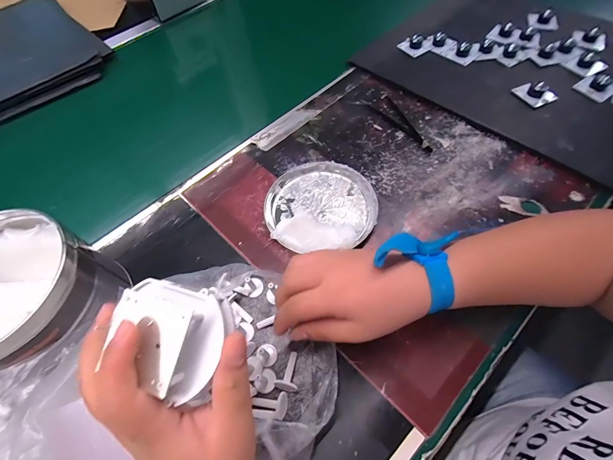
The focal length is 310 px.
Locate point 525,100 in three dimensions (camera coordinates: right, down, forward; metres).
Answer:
(0.307, -0.181, 0.438)

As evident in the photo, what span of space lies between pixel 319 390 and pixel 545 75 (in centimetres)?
55.7

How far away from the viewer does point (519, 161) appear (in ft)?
1.274

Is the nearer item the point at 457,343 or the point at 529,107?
the point at 457,343

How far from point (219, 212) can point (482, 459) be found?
372 millimetres

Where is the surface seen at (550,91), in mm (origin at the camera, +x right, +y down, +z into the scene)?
(331, -187, 423)

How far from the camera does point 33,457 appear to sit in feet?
0.596

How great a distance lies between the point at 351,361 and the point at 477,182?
25.8 cm

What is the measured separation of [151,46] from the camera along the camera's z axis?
66.2 centimetres

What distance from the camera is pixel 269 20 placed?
82.5 centimetres

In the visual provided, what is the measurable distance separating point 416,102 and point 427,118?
3.5 centimetres

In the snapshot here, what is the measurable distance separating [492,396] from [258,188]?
1.362 ft

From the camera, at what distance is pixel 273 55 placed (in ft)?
2.878

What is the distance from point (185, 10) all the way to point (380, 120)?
0.521m

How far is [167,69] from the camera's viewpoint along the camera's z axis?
712 millimetres

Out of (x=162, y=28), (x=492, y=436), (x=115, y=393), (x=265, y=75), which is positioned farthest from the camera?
(x=265, y=75)

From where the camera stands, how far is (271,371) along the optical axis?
284mm

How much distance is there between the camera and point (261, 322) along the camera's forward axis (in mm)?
308

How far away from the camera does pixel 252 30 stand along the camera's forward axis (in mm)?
837

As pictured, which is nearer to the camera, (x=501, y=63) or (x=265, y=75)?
(x=501, y=63)

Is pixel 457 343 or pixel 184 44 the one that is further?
pixel 184 44

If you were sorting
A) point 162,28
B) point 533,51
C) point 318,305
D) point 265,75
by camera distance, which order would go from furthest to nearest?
point 265,75 > point 162,28 > point 533,51 > point 318,305

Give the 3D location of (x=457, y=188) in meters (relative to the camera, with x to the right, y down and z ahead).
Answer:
(0.182, -0.049, 0.376)
